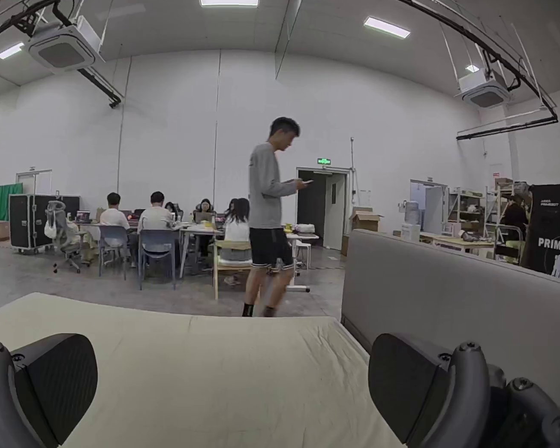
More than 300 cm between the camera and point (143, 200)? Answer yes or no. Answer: Yes
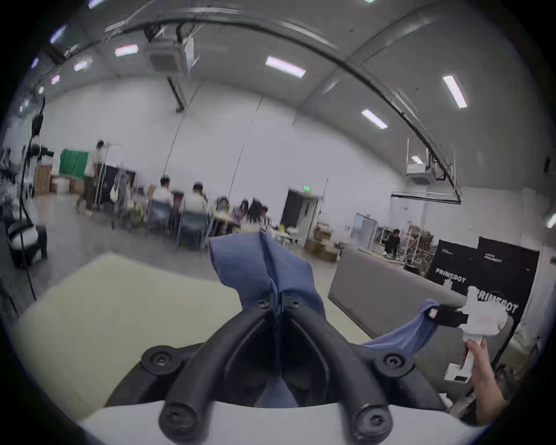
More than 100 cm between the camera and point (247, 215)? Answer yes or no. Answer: Yes
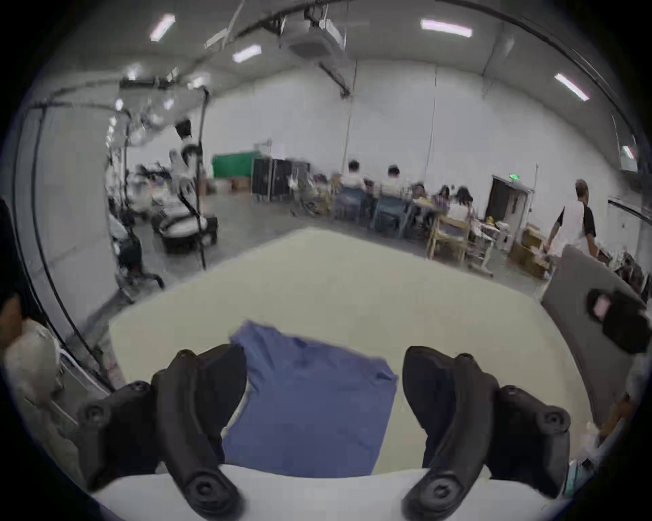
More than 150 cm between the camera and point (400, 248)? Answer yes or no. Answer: Yes
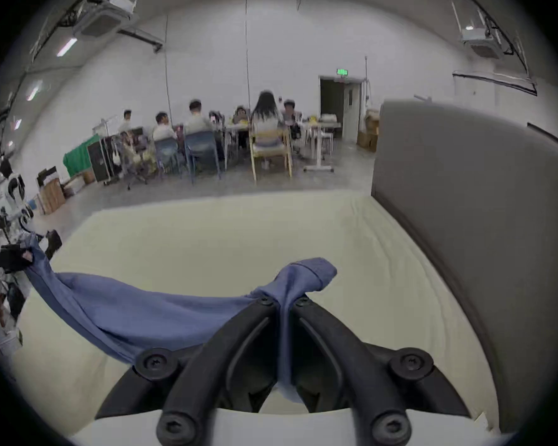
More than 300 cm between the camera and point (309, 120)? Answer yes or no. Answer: No
